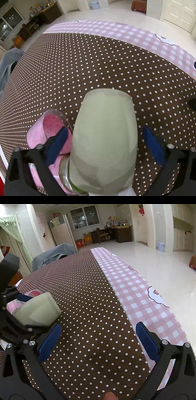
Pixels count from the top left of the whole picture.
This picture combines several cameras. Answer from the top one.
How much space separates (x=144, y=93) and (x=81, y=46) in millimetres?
156

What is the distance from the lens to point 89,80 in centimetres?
14.4

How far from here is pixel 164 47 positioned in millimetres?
134

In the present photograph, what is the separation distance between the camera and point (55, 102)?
14.8 centimetres

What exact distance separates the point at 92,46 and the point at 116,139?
0.173m

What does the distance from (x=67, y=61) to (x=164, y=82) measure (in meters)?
0.180

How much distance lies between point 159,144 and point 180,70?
0.140m

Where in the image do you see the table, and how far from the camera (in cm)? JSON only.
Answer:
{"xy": [89, 60], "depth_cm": 15.7}

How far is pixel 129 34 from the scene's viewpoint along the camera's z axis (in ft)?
0.531

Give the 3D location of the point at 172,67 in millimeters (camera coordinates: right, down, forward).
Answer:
(129, -56, 117)

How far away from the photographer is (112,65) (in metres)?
0.144

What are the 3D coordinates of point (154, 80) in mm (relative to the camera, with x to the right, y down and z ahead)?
(85, -27, 119)

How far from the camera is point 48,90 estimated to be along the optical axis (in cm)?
16.1

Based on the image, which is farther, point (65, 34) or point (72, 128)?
point (65, 34)

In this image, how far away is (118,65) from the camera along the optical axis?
0.141 meters

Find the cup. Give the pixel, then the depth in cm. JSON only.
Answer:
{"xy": [105, 140], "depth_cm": 7.2}

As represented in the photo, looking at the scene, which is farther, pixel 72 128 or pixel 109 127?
pixel 72 128

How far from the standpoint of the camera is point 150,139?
3.16 inches

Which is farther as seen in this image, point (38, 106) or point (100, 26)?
point (100, 26)
